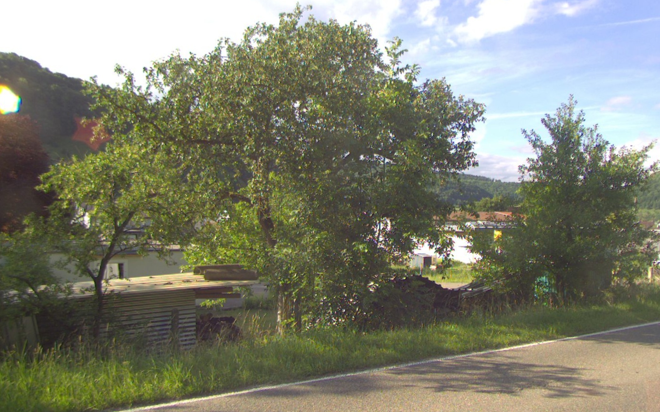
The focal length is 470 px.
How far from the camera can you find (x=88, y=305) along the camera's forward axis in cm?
705

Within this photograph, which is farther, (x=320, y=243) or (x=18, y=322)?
(x=320, y=243)

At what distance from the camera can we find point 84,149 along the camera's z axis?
5467 millimetres

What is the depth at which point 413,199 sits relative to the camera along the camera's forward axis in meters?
8.29

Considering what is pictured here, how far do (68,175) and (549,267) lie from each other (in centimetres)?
1125

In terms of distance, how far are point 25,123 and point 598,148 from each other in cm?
3040

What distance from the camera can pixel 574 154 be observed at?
12679 mm

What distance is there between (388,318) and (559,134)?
8.15 meters

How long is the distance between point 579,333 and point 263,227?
722 centimetres

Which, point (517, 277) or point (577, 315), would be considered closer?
point (577, 315)

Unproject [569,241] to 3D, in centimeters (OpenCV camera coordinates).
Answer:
(588, 86, 1172)

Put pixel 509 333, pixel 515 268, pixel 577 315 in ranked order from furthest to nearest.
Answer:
pixel 515 268, pixel 577 315, pixel 509 333

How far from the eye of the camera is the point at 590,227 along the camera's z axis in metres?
13.0

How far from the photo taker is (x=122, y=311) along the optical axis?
7.43 metres

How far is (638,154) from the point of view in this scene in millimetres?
12086

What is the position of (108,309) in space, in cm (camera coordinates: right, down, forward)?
(-332, 149, 681)

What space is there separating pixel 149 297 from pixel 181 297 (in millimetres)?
534

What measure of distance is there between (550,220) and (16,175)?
27109mm

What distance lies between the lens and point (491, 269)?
39.3ft

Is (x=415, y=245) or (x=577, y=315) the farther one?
(x=577, y=315)

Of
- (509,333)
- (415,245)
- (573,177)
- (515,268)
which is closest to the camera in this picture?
(509,333)

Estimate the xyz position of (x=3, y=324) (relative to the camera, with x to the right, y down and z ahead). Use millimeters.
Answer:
(-4012, 1392, 5502)

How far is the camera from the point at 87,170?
525 centimetres
